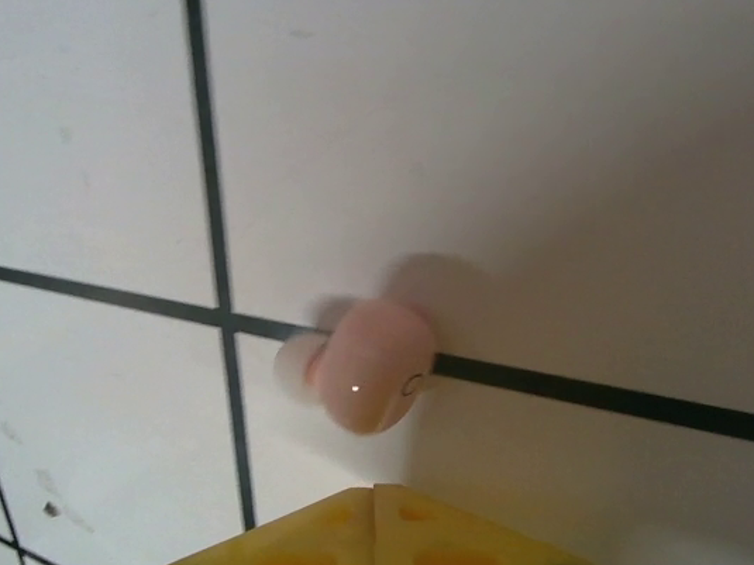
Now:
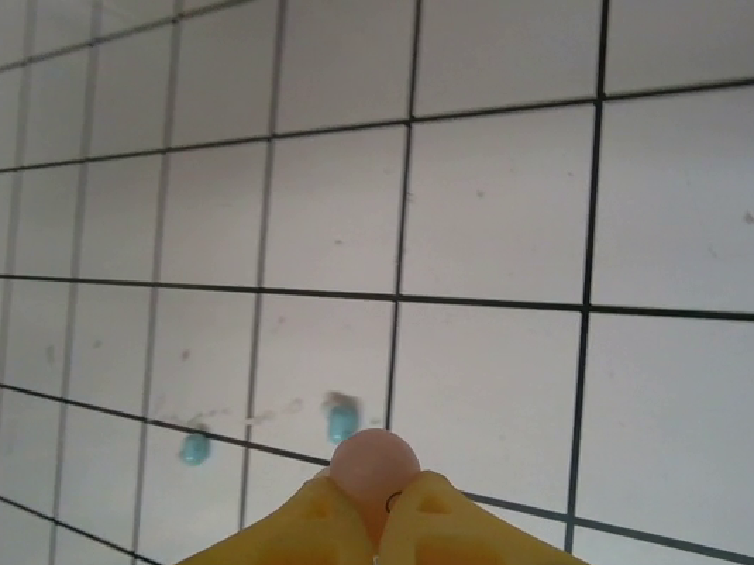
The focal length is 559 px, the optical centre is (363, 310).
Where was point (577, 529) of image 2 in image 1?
[242, 341]
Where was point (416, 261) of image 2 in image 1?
out of view
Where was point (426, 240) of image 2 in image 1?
out of view
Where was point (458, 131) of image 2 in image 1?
out of view
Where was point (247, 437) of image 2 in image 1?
out of view
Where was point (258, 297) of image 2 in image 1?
out of view
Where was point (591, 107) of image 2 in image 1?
out of view
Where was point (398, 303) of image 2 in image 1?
out of view
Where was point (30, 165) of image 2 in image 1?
out of view
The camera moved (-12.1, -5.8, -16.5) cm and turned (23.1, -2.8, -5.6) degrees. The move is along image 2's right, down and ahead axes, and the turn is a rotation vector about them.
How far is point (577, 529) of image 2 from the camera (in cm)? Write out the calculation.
Same point in image 1: (242, 341)
Lens distortion: small
Corrected for the turn = (242, 341) rotated by (-23.1, 2.8, 5.6) degrees = (245, 571)
Parallax in x = 245 - 577 = -332 px
Pixels from centre = 245 - 363 = -118 px
Depth = (focal length * move right - pixels from centre * move ahead) / parallax = (559 * (-12.1) - (-118) * (-16.5)) / (-332) = (-6763.9 - 1947) / (-332) = -8710.9 / (-332) = 26.2 cm
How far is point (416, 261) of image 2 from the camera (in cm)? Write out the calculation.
Same point in image 1: out of view, so can't triangulate
Depth by eye: about 30.8 cm
